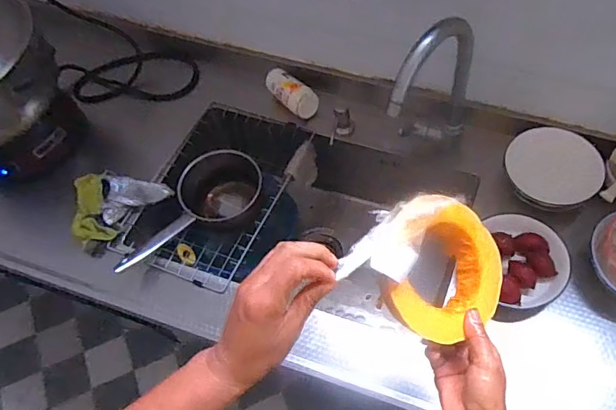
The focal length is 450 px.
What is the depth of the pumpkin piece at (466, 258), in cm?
45.0
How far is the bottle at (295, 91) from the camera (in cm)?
92.2
